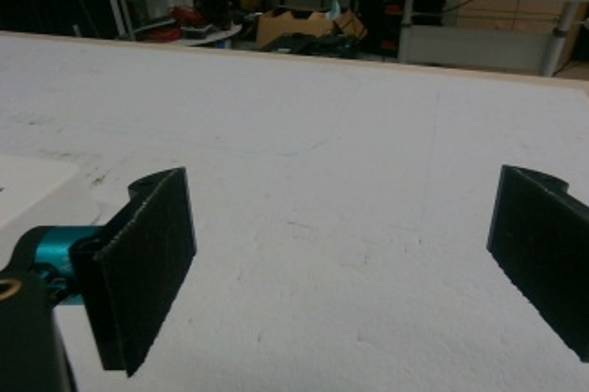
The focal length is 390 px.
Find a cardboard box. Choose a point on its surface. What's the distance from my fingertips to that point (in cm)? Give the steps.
Where the fingertips would meet: at (341, 233), depth: about 11.2 cm
Cardboard box: at (286, 20), depth: about 240.7 cm
Ahead = object depth - fingertip depth = 240.7 - 11.2 = 229.5 cm
Right of the fingertips: about -15.5 cm
Down from the fingertips: about -117.5 cm
Straight-line distance = sqrt(ahead^2 + right^2 + down^2) = sqrt(229.5^2 + (-15.5)^2 + (-117.5)^2) = 258.3 cm
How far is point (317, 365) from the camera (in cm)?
14.0
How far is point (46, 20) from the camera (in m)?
1.248
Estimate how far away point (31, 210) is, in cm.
16.6
